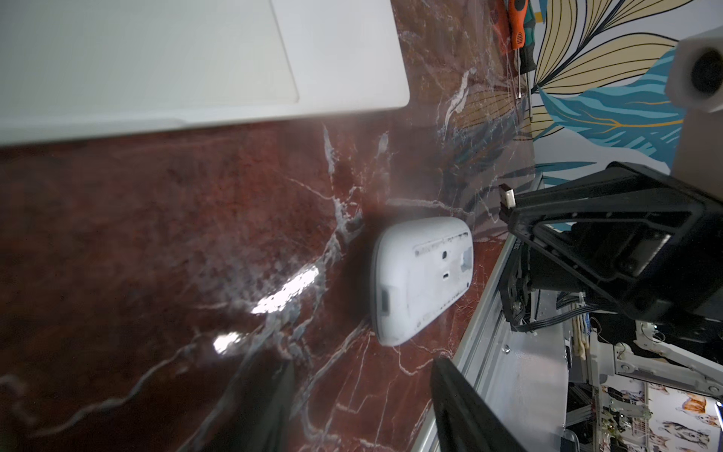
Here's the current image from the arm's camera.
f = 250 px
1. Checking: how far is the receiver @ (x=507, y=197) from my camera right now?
161 mm
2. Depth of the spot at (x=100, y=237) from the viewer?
63 mm
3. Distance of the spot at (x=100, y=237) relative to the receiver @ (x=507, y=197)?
188 mm
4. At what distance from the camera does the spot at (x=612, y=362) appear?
958 mm
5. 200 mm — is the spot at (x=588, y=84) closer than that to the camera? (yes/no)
no
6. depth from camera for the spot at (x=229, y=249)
85 mm
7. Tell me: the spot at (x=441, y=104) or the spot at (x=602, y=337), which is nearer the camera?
the spot at (x=441, y=104)
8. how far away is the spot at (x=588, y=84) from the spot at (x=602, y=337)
1051 mm
